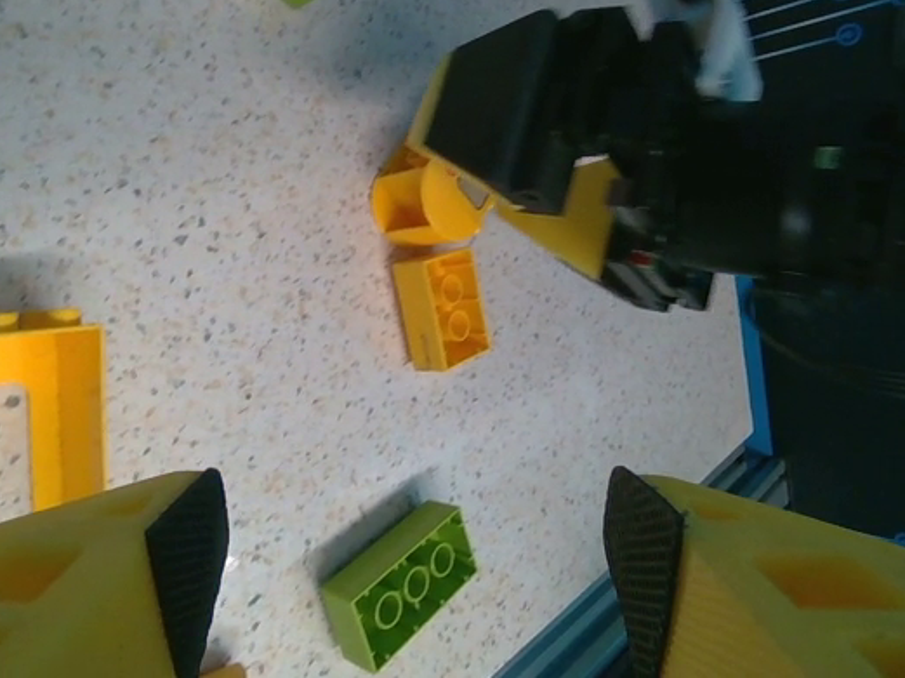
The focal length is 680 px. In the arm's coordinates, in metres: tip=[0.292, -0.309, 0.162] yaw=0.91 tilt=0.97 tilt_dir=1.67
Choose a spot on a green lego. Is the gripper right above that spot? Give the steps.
Green lego: at (395, 581)
Spot straight below the gripper: (78, 427)
Offset right in the picture ≈ 0.124 m
Offset up in the picture ≈ -0.070 m
Picture right, in the arm's axes = (cos(yaw), sin(yaw)) = (cos(0.91), sin(0.91)) = (0.614, 0.790)
Picture up, in the arm's axes = (-sin(yaw), cos(yaw)) = (-0.790, 0.614)
Move = offset right * picture right + offset up * picture up = 0.124 * (0.614, 0.790) + (-0.070) * (-0.790, 0.614) = (0.131, 0.055) m
New position = tip + move = (0.292, -0.309) + (0.131, 0.055) = (0.423, -0.254) m
Length of the move = sqrt(0.131^2 + 0.055^2) = 0.142 m
Lined up (within 0.02 m)? 0.142 >= 0.02, so no
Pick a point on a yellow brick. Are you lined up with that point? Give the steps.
Yellow brick: at (443, 303)
Spot straight below the gripper: (78, 427)
Offset right in the picture ≈ 0.145 m
Offset up in the picture ≈ 0.040 m
Picture right, in the arm's axes = (cos(yaw), sin(yaw)) = (cos(0.91), sin(0.91)) = (0.614, 0.790)
Picture up, in the arm's axes = (-sin(yaw), cos(yaw)) = (-0.790, 0.614)
Move = offset right * picture right + offset up * picture up = 0.145 * (0.614, 0.790) + 0.040 * (-0.790, 0.614) = (0.057, 0.139) m
New position = tip + move = (0.292, -0.309) + (0.057, 0.139) = (0.349, -0.170) m
Length of the move = sqrt(0.057^2 + 0.139^2) = 0.150 m
Lined up (within 0.02 m)? 0.150 >= 0.02, so no
